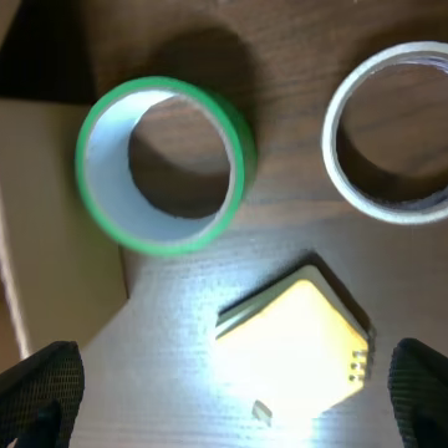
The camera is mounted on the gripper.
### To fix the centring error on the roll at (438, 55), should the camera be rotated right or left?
right

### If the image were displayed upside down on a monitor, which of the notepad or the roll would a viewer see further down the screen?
the roll

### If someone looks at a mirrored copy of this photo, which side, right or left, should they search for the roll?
left

